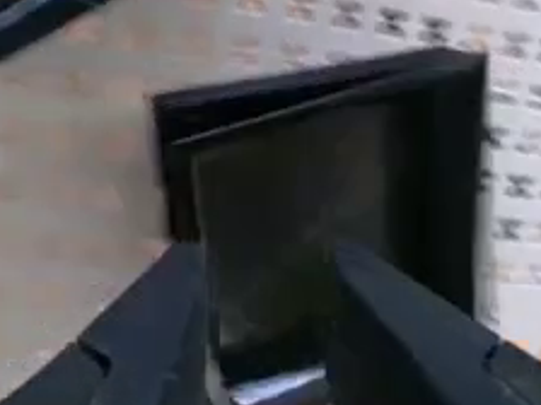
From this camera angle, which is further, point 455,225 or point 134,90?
point 455,225

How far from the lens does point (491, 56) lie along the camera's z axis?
18.7 centimetres

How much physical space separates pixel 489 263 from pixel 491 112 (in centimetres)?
3.9

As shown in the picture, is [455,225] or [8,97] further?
[455,225]

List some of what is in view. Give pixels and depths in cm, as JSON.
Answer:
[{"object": "square plate", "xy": [339, 196], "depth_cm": 18.4}]

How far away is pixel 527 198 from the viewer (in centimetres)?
20.4

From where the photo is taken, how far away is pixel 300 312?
188 mm

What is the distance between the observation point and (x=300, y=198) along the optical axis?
0.180m

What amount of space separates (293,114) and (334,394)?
0.086 metres

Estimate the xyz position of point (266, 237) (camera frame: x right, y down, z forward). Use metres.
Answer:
(-0.001, 0.008, 0.179)

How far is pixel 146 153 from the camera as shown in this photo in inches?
6.39

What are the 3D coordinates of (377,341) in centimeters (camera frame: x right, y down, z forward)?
(1.1, 1.4, 8.2)

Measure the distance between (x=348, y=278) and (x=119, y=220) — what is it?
0.083 metres

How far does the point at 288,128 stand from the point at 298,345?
53 millimetres

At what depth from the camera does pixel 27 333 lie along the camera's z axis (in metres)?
0.166

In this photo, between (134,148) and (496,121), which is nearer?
(134,148)

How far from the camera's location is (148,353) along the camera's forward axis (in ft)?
0.233

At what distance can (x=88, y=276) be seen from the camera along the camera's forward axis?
166 millimetres
